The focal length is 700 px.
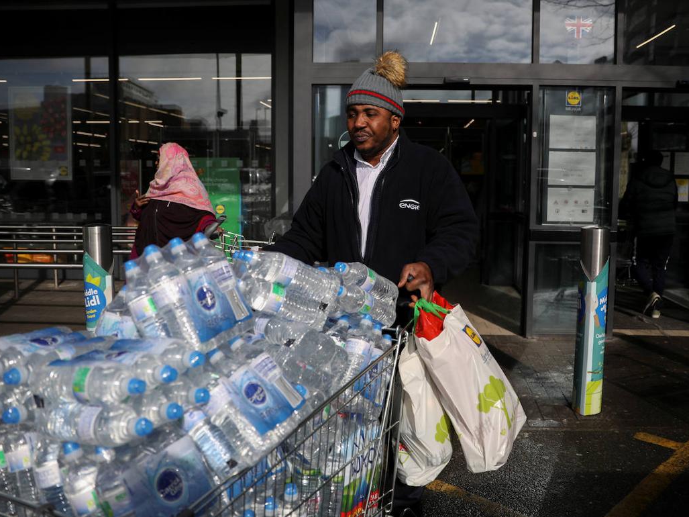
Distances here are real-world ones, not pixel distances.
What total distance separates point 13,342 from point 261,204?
27.2 ft

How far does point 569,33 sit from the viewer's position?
7.53 metres

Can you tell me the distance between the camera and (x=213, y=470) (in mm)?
1984

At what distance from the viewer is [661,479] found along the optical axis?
429cm

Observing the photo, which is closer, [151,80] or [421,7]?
[421,7]

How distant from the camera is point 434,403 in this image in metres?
2.80

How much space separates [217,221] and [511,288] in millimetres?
6222

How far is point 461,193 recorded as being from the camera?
3.34 metres

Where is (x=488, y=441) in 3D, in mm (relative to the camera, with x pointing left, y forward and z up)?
(-562, 2710, -712)

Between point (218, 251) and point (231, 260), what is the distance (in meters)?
0.45

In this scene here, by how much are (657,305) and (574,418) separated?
408cm

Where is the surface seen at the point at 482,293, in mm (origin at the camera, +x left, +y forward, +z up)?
(-2052, 10328, -513)

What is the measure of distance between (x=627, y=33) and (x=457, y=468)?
5.43m

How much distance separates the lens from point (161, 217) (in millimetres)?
5698

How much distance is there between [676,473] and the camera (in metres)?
4.36

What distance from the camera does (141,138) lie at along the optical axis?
10.7 meters

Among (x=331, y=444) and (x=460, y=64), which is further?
(x=460, y=64)

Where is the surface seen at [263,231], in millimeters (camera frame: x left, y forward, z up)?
(1150, 10023, 388)

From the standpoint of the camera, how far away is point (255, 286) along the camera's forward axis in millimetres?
2513

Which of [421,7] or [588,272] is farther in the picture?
[421,7]

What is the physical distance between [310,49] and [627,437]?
16.4 feet

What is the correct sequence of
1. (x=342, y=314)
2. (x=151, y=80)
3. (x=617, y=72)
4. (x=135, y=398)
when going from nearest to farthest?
(x=135, y=398) < (x=342, y=314) < (x=617, y=72) < (x=151, y=80)

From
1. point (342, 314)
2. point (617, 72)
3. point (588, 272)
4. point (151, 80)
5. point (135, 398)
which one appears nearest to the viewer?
point (135, 398)
